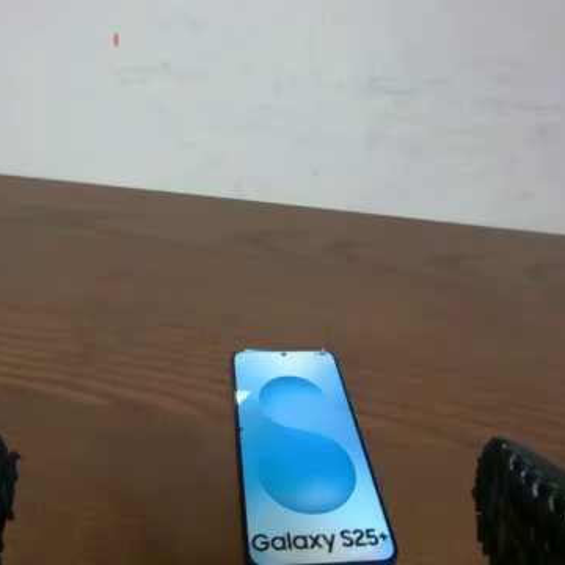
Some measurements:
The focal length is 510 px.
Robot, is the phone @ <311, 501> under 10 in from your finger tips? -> yes
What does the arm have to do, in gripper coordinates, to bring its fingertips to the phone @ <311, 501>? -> right by 1.3 in, down by 5.9 in, forward by 4.8 in
